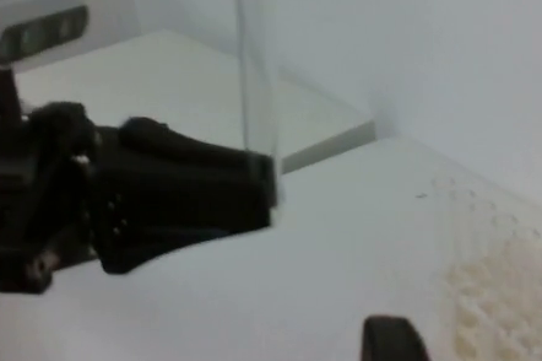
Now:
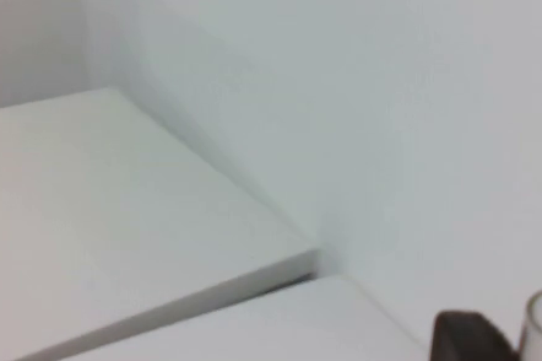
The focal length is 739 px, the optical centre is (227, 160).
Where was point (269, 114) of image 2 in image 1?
[311, 13]
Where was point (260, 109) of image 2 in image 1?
[303, 11]
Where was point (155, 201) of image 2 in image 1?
[222, 103]
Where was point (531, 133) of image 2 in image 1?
out of view
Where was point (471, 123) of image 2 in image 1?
out of view
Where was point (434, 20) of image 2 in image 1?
out of view
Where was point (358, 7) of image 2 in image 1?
out of view
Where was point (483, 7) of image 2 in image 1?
out of view
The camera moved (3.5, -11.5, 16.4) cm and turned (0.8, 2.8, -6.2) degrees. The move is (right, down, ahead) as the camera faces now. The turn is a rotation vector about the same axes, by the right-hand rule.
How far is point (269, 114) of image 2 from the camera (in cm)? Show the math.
Match in image 1: (311, 13)
Lens distortion: small
Corrected for the turn = (311, 13) rotated by (-0.8, -2.8, 6.2) degrees = (289, 32)
Disparity in y = 32 - 114 = -82 px
Pixels from centre = 32 - 160 = -128 px
Depth = (focal length × move down - pixels from centre × move ahead) / disparity = (739 × (-11.5) - (-128) × 16.4) / (-82) = (-8498.5 - (-2099.2)) / (-82) = -6399.3 / (-82) = 78.0 cm
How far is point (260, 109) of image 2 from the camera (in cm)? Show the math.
Match in image 1: (303, 11)
Lens distortion: small
Corrected for the turn = (303, 11) rotated by (-0.8, -2.8, 6.2) degrees = (282, 29)
Disparity in y = 29 - 109 = -80 px
Pixels from centre = 29 - 160 = -131 px
Depth = (focal length × move down - pixels from centre × move ahead) / disparity = (739 × (-11.5) - (-131) × 16.4) / (-80) = (-8498.5 - (-2148.4)) / (-80) = -6350.1 / (-80) = 79.4 cm
